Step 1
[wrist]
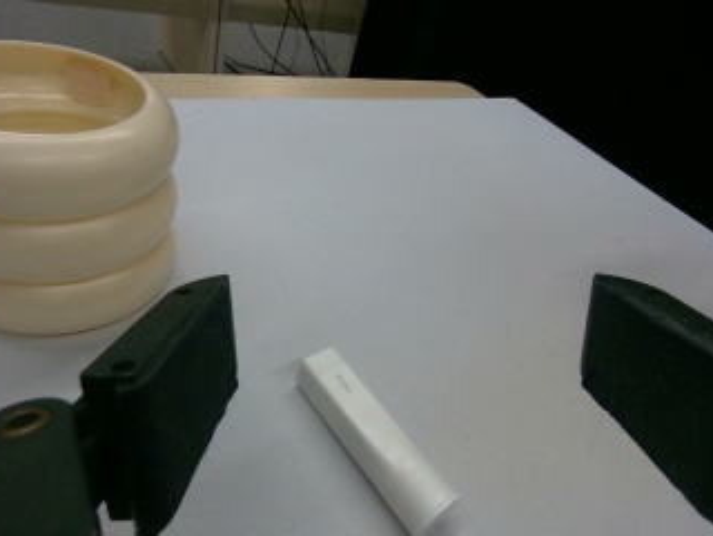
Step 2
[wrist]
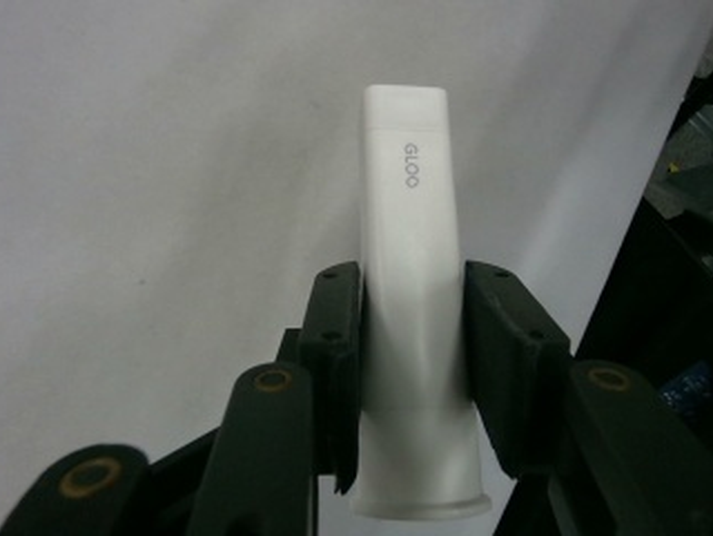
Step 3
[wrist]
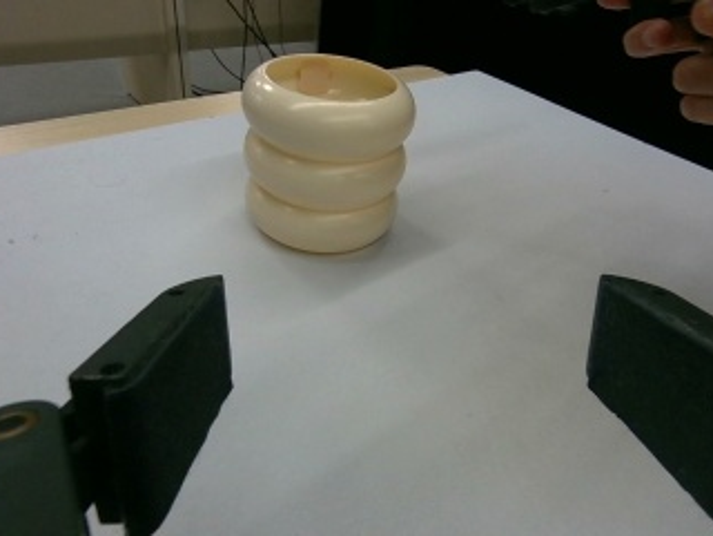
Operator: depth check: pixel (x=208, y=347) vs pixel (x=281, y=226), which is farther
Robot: pixel (x=281, y=226)
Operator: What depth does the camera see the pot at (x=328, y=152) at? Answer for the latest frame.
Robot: 270 millimeters
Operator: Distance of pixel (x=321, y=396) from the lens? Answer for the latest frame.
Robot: 234 millimeters
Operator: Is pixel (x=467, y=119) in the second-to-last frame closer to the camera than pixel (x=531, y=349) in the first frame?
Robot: yes
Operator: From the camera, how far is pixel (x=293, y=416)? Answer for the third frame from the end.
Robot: 228 millimeters
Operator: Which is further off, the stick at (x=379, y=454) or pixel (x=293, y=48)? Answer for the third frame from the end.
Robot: pixel (x=293, y=48)
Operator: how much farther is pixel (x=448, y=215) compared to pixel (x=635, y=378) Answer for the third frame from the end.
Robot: 320 millimeters
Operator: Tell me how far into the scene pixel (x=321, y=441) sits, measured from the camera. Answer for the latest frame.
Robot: 216 millimeters
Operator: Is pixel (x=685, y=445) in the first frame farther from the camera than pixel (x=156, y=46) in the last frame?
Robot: no
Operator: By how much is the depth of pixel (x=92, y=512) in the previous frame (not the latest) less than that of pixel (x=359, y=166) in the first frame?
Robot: 372 millimeters
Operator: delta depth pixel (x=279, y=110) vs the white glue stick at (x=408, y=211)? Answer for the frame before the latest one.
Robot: 70 millimeters
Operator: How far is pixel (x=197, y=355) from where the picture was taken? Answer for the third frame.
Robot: 82 millimeters
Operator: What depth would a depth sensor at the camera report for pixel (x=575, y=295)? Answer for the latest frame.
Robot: 317 millimeters
